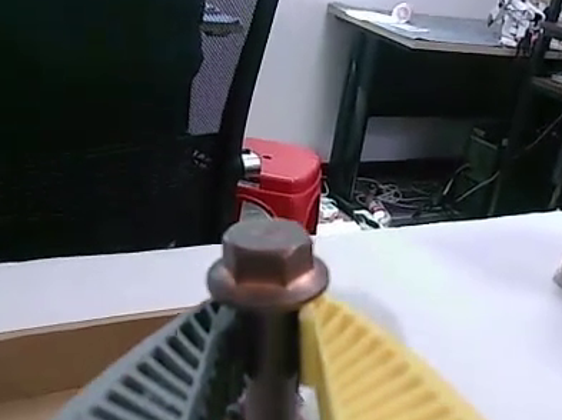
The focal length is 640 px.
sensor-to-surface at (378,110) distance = 2141 millimetres
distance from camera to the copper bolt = 113 millimetres
